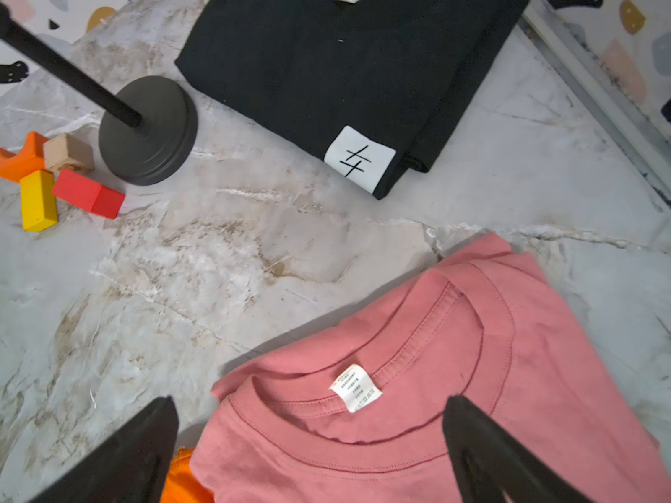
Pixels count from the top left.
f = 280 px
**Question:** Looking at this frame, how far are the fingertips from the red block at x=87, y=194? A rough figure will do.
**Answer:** 12 in

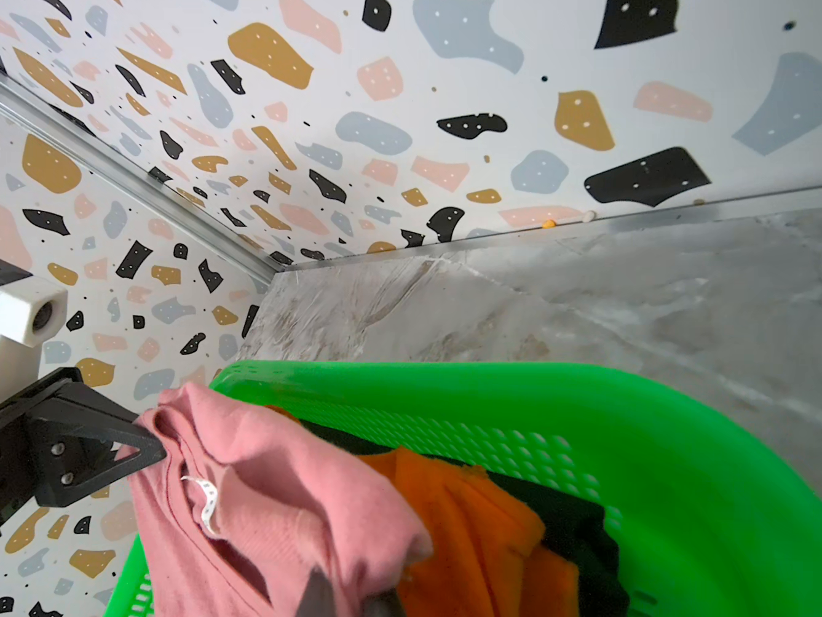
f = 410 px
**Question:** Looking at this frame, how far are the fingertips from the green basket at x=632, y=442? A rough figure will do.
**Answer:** 3 in

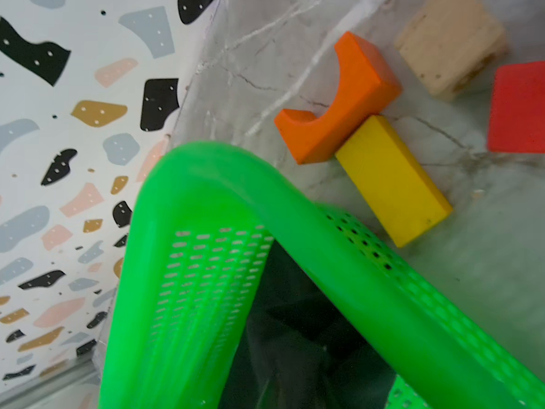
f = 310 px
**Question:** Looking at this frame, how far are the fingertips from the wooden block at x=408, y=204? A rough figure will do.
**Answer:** 4 in

